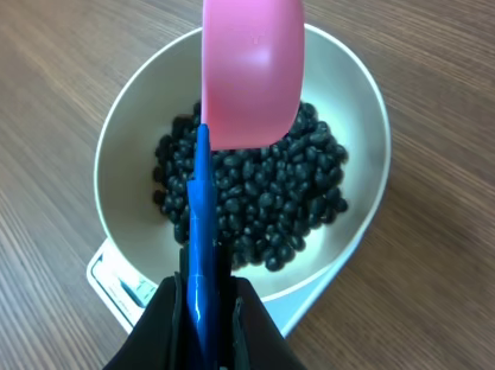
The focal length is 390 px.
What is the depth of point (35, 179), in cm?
39.8
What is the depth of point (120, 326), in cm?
30.8
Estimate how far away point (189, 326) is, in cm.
7.6
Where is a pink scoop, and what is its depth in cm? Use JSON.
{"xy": [253, 18], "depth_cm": 13.3}
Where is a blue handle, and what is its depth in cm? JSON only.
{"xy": [201, 186], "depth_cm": 9.5}
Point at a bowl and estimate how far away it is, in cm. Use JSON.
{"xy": [158, 96], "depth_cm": 26.7}
